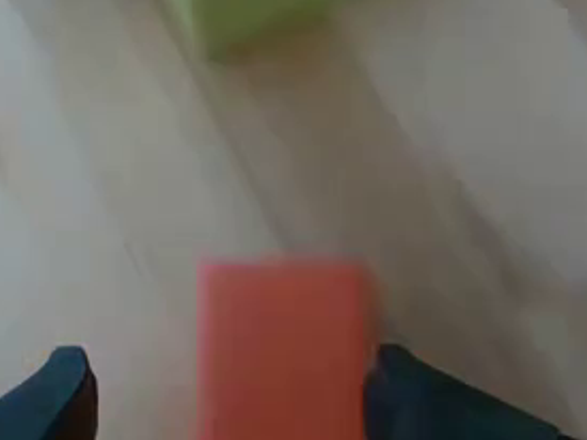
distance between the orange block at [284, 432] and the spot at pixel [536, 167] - 84 mm.
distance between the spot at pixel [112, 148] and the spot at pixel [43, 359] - 52 mm.
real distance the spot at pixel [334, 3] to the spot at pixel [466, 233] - 63 mm.
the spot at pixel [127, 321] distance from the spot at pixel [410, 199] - 68 mm.
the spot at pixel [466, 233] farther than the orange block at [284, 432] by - 42 mm.
